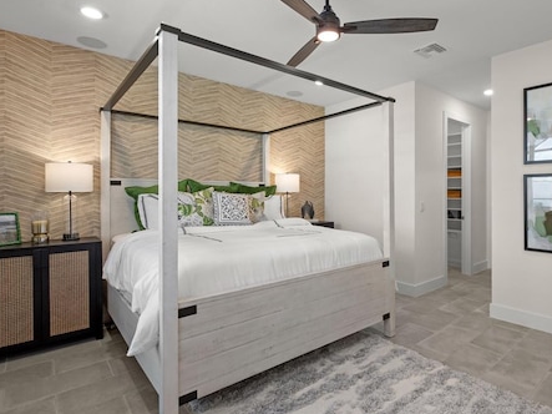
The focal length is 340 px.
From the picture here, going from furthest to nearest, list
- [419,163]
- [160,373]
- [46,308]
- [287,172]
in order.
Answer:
[287,172]
[419,163]
[46,308]
[160,373]

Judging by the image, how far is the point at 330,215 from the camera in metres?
5.16

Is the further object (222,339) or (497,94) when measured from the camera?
(497,94)

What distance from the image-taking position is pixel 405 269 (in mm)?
4023

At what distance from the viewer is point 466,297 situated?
3.78m

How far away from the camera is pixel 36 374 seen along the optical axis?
259cm

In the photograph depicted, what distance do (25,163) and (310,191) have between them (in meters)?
3.24

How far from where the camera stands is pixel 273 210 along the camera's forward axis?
401 cm

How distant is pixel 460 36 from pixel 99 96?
3.45 metres

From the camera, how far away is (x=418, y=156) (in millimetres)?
3913

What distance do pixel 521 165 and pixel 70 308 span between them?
4.15 metres

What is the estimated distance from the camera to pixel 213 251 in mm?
2081

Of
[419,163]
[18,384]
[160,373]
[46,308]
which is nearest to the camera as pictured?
[160,373]

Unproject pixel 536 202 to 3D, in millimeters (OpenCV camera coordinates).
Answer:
(2411, -39, 2787)

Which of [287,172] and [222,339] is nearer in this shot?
[222,339]

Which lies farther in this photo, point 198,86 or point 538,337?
point 198,86

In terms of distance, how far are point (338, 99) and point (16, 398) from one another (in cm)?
440

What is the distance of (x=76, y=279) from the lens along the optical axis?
301 centimetres

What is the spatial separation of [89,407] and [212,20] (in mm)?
2765

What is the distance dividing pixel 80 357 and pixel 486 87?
511 cm

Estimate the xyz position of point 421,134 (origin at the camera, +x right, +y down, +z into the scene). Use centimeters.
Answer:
(183, -91, 395)

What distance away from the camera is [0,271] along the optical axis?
2.77 meters

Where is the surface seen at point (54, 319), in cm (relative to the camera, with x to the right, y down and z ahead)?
(-170, 88, 294)
